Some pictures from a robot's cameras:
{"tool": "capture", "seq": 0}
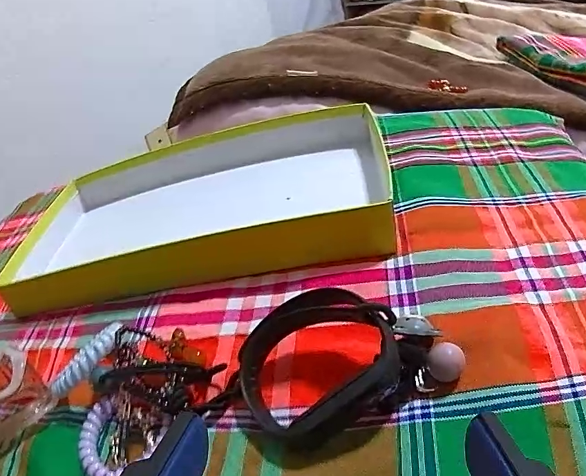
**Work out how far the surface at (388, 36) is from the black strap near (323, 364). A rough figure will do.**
619 mm

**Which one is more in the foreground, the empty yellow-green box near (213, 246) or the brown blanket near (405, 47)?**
the empty yellow-green box

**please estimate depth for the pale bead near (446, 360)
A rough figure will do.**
148 mm

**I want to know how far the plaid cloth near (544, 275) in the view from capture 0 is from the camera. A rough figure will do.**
181 mm

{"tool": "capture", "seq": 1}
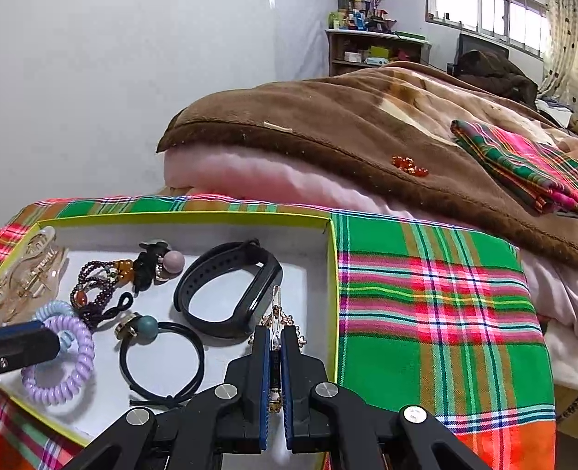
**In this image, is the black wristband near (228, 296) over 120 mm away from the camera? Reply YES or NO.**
YES

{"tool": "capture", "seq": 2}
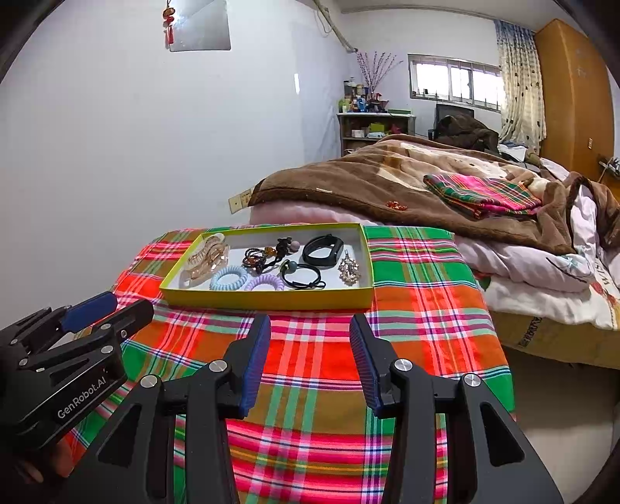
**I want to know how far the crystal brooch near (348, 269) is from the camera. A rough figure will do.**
319 mm

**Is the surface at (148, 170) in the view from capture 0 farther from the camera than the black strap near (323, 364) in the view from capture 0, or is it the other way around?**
the surface at (148, 170) in the view from capture 0

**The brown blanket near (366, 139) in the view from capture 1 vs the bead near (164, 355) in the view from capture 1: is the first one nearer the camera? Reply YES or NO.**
NO

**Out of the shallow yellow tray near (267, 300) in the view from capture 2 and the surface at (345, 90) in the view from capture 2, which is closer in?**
the shallow yellow tray near (267, 300) in the view from capture 2

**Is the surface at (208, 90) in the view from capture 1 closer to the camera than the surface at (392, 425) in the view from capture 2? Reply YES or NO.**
NO

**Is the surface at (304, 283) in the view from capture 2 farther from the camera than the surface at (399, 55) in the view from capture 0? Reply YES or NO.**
NO

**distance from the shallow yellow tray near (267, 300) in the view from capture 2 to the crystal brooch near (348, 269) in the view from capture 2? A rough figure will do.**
119 mm

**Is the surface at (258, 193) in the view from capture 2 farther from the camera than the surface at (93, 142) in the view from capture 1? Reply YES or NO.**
NO

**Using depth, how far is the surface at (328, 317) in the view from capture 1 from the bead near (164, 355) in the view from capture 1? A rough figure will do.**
92 mm

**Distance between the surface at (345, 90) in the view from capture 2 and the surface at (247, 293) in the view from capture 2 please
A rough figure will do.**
2599 mm

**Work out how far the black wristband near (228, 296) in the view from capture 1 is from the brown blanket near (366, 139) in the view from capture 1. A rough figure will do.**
315 mm

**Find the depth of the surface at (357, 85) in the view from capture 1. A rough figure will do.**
540 mm

